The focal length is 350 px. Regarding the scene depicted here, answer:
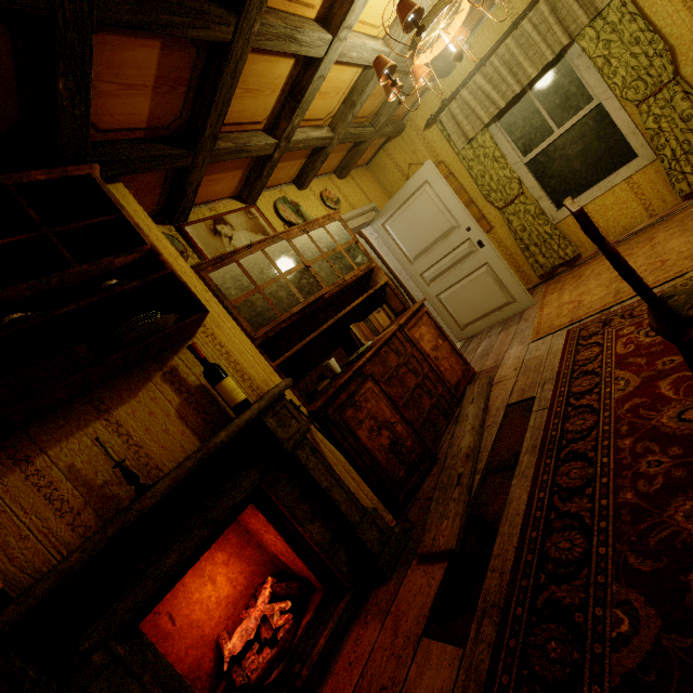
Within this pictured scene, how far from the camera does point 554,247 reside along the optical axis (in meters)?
4.34

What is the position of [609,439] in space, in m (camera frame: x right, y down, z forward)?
(1.30, 0.46, 1.72)

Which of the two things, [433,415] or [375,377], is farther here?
[433,415]

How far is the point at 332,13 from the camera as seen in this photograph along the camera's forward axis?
7.39ft

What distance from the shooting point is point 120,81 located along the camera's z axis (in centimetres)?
175

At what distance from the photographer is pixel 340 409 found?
94.3 inches

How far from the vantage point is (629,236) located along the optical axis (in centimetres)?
399

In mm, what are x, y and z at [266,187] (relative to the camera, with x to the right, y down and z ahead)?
(-864, -1722, 3762)

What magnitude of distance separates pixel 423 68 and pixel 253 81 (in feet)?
4.54

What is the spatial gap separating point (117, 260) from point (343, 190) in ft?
11.7

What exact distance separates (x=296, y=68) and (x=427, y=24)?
36.6 inches

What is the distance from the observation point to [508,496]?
1.86m

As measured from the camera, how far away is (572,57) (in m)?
3.55

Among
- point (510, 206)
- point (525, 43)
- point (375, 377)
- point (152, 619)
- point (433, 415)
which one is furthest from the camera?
point (510, 206)

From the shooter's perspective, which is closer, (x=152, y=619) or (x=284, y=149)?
(x=152, y=619)

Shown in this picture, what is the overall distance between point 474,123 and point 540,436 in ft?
12.6

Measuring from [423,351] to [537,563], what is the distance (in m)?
2.01

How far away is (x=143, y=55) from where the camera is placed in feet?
5.64

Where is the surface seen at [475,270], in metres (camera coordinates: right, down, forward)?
(1.60, -0.94, 4.29)

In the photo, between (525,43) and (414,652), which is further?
(525,43)

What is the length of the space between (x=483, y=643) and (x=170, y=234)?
10.7 feet

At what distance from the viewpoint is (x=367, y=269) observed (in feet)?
11.4

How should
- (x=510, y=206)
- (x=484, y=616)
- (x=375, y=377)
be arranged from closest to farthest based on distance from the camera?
1. (x=484, y=616)
2. (x=375, y=377)
3. (x=510, y=206)
